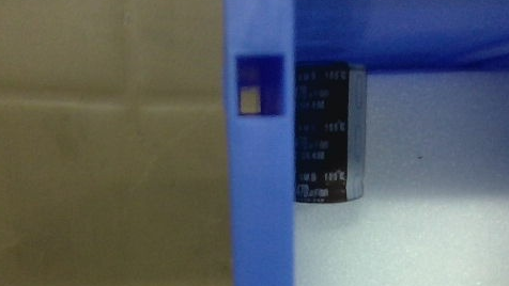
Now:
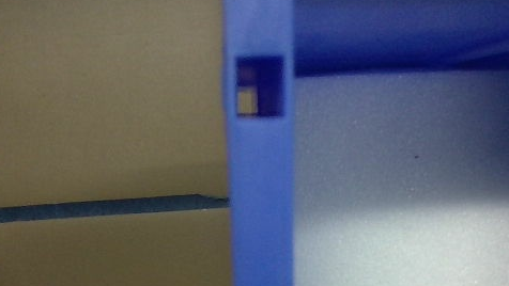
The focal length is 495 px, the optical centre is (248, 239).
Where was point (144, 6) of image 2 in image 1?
out of view
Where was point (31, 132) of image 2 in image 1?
out of view
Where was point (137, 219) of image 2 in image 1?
out of view
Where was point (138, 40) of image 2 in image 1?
out of view
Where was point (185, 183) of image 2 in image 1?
out of view
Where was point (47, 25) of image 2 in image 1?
out of view
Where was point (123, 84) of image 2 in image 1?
out of view
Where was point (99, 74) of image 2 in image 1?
out of view
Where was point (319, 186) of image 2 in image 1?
out of view
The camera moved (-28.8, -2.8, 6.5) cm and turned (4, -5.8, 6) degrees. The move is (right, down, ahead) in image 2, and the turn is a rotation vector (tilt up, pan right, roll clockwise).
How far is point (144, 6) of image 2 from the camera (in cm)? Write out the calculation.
In image 1: out of view, so can't triangulate
Depth ≈ 28.5 cm
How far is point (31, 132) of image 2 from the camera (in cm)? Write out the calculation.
In image 1: out of view, so can't triangulate
Depth ≈ 30.5 cm
